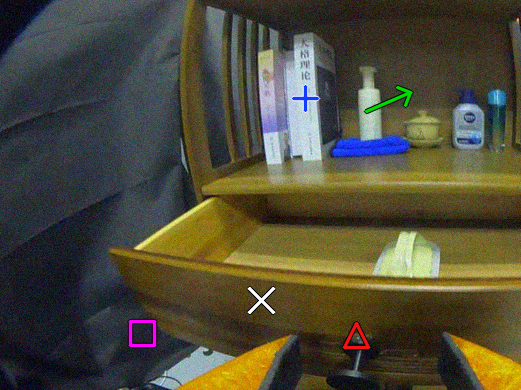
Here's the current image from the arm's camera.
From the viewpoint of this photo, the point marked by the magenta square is 834 mm away.
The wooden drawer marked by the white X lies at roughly 164 mm from the camera.
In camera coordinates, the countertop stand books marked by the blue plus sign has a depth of 463 mm.
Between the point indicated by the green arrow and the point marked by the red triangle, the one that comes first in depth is the point marked by the red triangle.
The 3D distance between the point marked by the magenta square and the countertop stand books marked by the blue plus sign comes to 936 mm.
